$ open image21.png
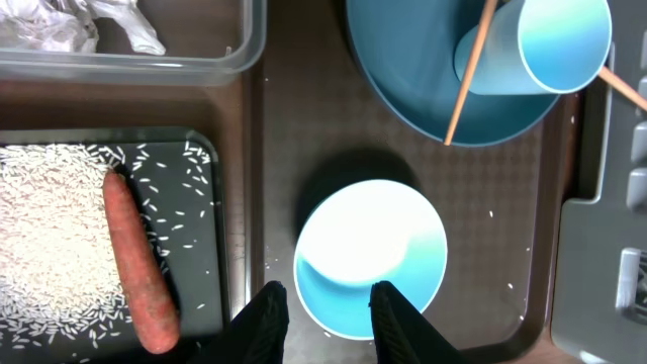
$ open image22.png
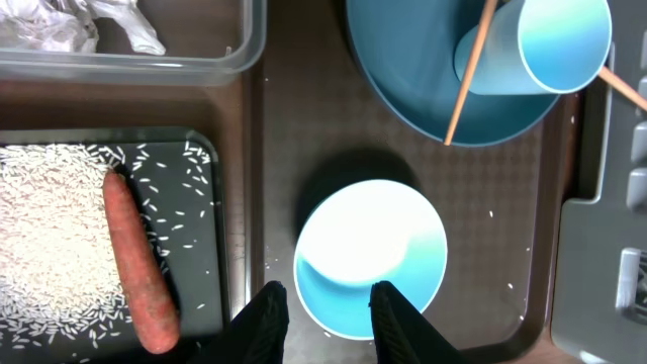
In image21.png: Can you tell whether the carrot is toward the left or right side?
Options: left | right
left

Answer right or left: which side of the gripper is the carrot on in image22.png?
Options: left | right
left

